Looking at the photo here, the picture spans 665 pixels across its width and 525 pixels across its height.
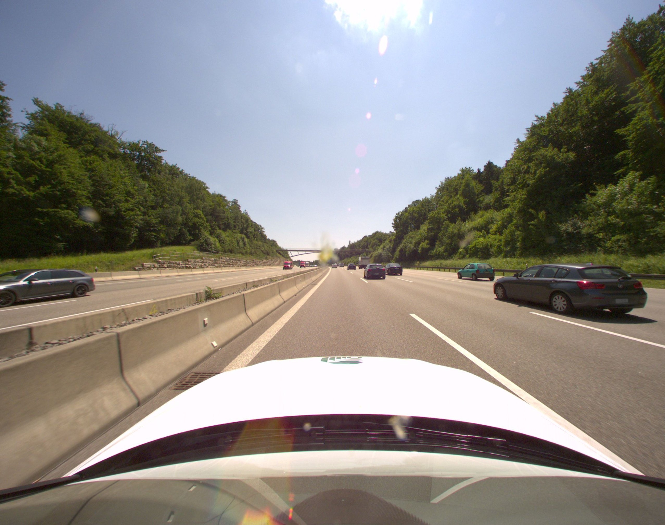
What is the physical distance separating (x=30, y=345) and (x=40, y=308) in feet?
32.7

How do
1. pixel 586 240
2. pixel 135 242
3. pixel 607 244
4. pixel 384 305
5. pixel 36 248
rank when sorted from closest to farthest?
pixel 384 305
pixel 607 244
pixel 586 240
pixel 36 248
pixel 135 242

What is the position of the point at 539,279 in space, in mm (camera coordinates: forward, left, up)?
(7900, -6618, -531)

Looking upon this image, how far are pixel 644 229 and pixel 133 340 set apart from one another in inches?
1256

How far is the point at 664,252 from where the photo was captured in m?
17.2

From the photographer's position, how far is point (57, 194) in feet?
93.3

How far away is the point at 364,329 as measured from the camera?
5.75m

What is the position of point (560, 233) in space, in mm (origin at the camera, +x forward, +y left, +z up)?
(26908, -24936, 3132)

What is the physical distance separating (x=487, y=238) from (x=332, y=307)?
138ft

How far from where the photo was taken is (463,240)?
51260 mm

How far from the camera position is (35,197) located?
88.2ft

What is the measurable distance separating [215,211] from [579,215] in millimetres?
84179

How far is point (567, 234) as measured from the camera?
25.3m

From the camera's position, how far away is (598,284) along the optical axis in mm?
6039

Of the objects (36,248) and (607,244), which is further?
(36,248)

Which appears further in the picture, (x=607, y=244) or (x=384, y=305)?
(x=607, y=244)

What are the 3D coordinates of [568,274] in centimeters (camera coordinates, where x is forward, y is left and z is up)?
(695, -665, -34)

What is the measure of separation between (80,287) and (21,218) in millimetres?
27875

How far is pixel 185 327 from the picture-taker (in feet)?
13.0

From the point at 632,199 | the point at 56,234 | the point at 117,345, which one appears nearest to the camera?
the point at 117,345

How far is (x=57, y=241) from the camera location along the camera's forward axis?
107 ft

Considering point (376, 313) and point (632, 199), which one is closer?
point (376, 313)

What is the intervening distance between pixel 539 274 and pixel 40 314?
53.0 ft
